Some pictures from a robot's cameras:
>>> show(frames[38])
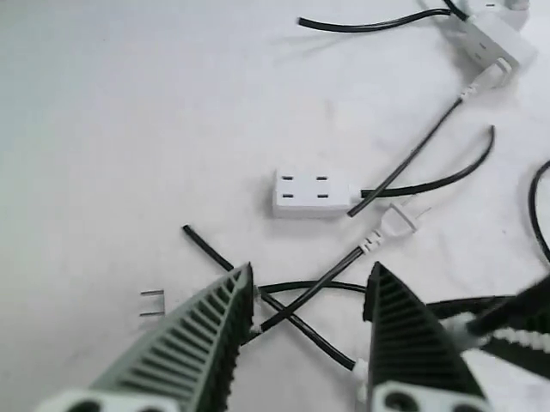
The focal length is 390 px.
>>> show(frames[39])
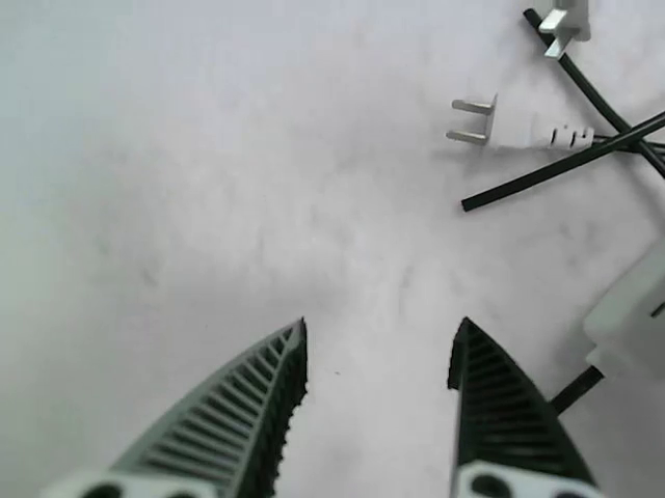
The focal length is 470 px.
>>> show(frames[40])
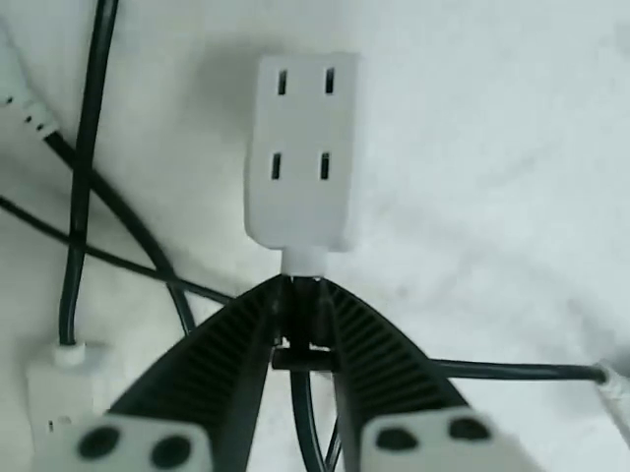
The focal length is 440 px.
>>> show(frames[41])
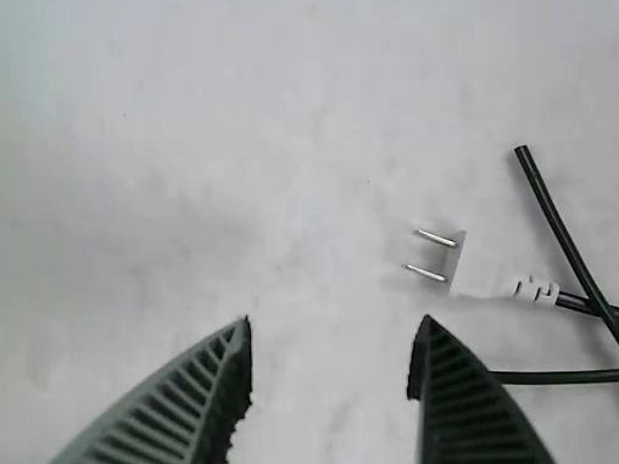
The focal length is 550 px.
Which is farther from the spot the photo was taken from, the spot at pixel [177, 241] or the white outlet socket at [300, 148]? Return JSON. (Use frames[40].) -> {"answer": "spot at pixel [177, 241]"}
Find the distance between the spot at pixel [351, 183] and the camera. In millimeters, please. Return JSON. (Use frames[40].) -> {"answer_mm": 131}
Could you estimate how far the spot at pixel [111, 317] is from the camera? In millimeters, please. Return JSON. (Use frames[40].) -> {"answer_mm": 173}
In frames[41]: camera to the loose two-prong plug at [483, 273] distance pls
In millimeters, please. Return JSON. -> {"answer_mm": 194}
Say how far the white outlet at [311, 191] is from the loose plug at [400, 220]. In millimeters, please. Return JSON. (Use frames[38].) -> {"answer_mm": 63}
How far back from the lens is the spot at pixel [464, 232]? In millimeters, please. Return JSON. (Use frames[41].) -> {"answer_mm": 196}
